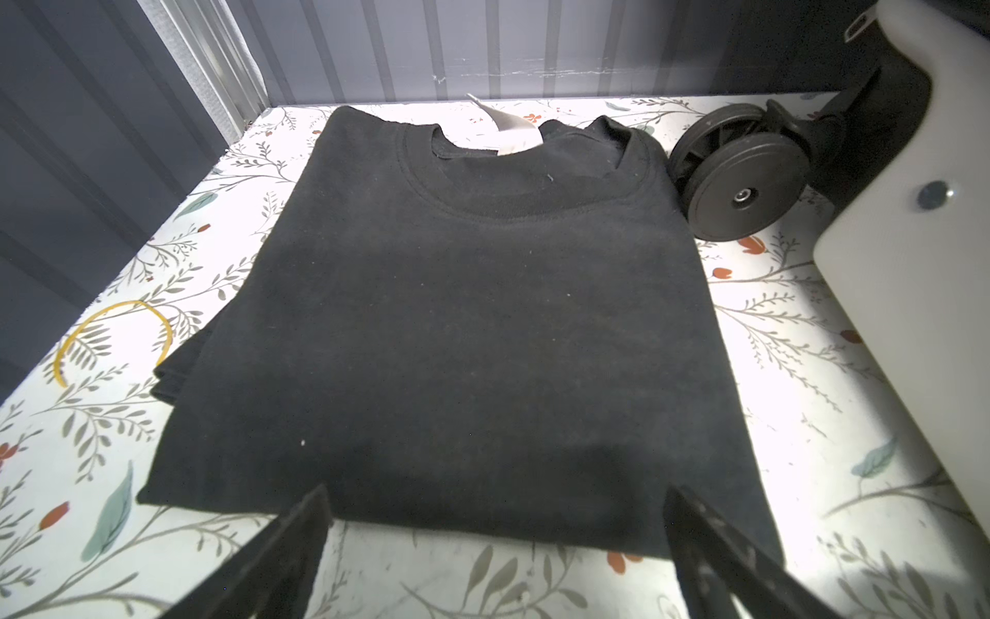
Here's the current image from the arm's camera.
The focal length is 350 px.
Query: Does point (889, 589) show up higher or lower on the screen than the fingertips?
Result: lower
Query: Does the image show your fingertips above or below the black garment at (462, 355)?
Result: below
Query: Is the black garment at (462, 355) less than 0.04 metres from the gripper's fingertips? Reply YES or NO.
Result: NO
